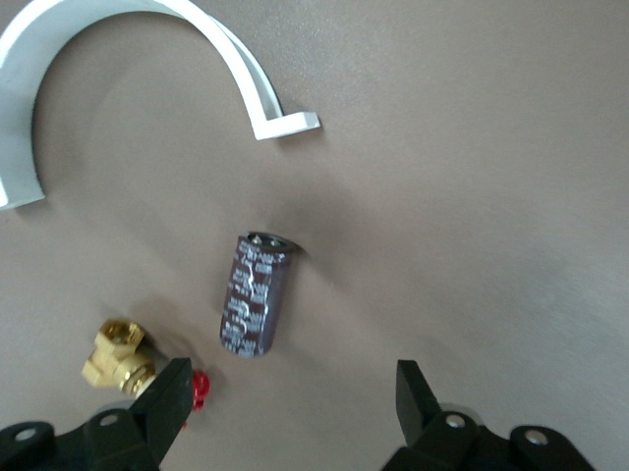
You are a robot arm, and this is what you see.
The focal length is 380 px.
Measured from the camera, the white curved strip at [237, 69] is 168 millimetres away.
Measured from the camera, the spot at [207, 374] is 240 millimetres away.
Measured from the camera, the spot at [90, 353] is 252 millimetres away.
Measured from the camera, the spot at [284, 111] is 194 millimetres away.
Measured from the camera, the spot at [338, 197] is 200 millimetres away.
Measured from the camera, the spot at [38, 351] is 259 millimetres away.
